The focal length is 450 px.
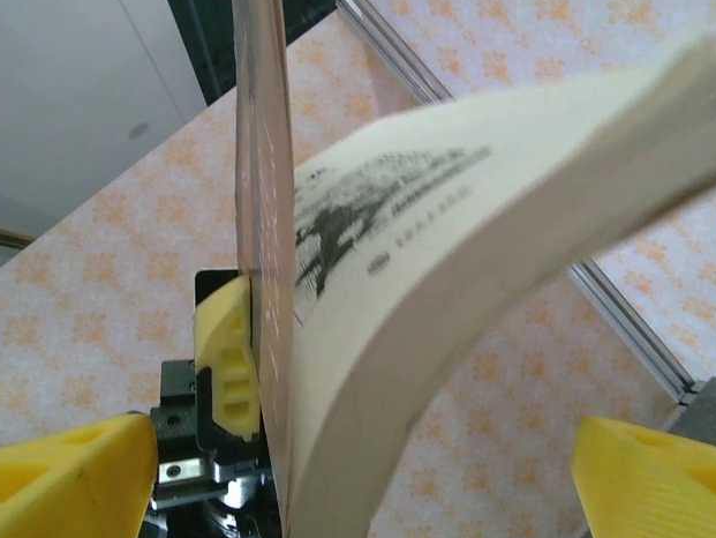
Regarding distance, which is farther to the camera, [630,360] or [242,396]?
[630,360]

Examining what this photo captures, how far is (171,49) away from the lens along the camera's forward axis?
236.4 centimetres

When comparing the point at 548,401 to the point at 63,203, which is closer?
the point at 548,401

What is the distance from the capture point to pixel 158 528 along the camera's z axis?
27.0cm

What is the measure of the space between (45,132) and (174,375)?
2.452 metres

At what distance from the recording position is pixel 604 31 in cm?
49.8

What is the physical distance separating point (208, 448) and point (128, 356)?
58.8 centimetres

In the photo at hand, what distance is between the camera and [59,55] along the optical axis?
6.141ft

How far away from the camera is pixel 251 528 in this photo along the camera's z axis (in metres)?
0.239

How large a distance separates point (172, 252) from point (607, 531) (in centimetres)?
72.7

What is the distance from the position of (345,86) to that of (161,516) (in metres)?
0.711

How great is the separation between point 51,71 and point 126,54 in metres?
0.364

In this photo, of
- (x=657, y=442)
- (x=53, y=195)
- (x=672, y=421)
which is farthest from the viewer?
(x=53, y=195)

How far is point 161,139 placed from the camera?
2.958 metres

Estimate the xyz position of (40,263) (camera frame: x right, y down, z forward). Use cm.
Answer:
(-48.2, -0.8, 68.5)

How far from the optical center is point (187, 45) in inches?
104.91

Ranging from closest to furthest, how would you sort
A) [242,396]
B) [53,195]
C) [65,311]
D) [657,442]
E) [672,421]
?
[657,442]
[242,396]
[65,311]
[672,421]
[53,195]

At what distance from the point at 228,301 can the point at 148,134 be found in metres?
3.011

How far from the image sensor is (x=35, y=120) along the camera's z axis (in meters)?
2.027

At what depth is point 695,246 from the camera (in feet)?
2.002

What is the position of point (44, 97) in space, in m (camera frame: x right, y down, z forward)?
(-1.373, -0.750, 1.972)

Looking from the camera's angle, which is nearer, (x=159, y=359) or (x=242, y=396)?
(x=242, y=396)

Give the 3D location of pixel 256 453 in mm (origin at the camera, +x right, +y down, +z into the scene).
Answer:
(-44, 80, 196)
